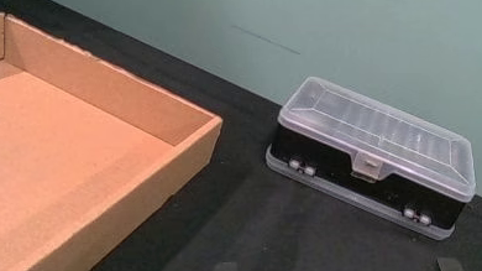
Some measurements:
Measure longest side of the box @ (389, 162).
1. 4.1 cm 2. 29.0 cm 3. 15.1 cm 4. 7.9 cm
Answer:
3
